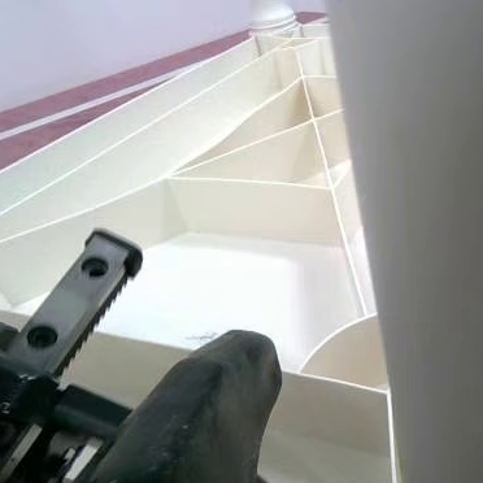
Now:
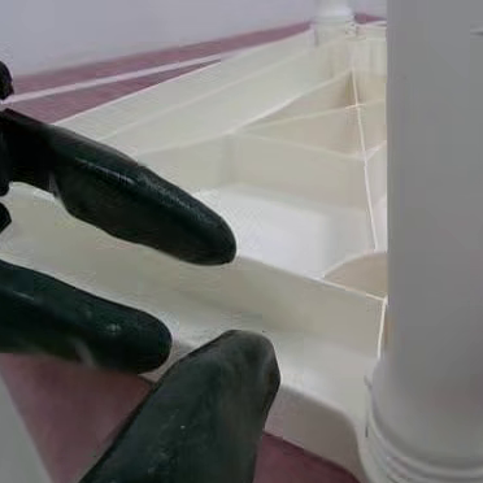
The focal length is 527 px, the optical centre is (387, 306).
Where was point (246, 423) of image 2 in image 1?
on the gripper
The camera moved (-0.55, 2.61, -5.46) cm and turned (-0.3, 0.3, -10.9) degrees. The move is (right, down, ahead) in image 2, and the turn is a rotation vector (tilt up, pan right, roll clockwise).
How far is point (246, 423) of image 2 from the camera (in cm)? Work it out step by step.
In image 1: it moves with the camera, so can't triangulate
Depth: about 8.1 cm
